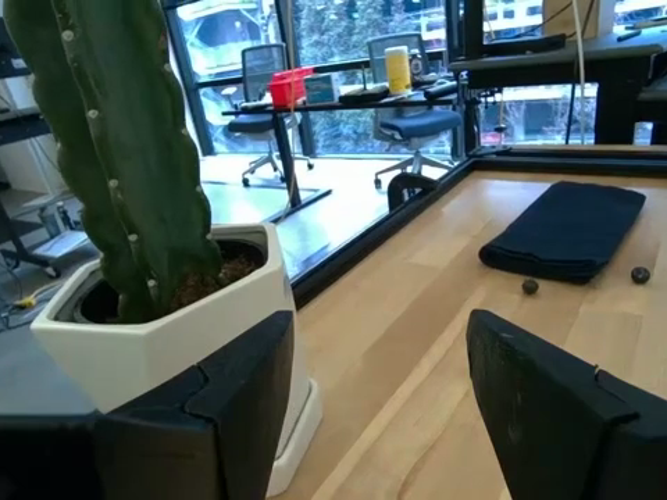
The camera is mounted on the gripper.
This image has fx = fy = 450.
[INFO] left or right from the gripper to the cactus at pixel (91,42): left
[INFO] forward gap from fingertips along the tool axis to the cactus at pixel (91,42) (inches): 4.5
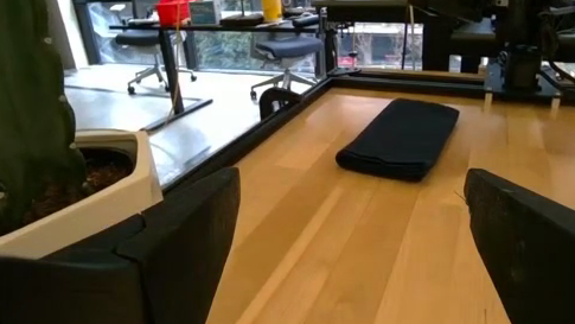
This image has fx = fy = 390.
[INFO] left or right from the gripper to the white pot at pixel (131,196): left
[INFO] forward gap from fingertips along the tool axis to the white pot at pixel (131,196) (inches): 3.0
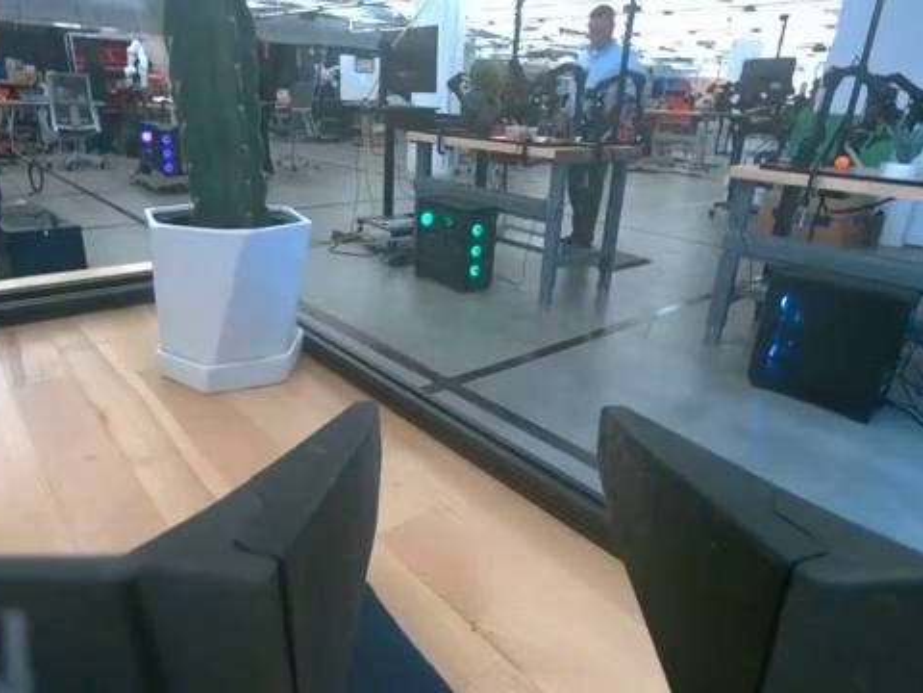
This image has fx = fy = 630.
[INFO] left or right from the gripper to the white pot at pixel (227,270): left
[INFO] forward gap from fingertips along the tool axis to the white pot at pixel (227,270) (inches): 15.2
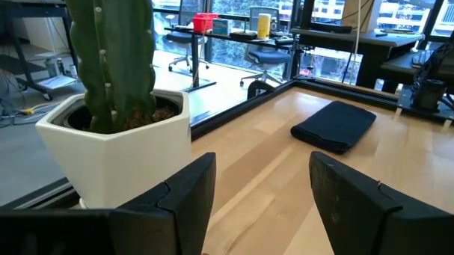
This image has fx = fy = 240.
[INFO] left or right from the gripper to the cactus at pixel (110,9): left
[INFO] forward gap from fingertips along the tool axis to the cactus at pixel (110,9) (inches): 4.5
